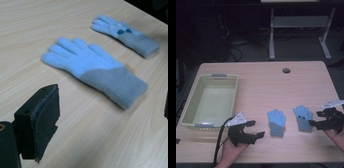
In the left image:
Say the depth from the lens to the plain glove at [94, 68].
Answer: 19 cm or so.
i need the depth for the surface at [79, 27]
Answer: That's 27 cm.
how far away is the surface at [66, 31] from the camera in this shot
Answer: Close to 25 cm.
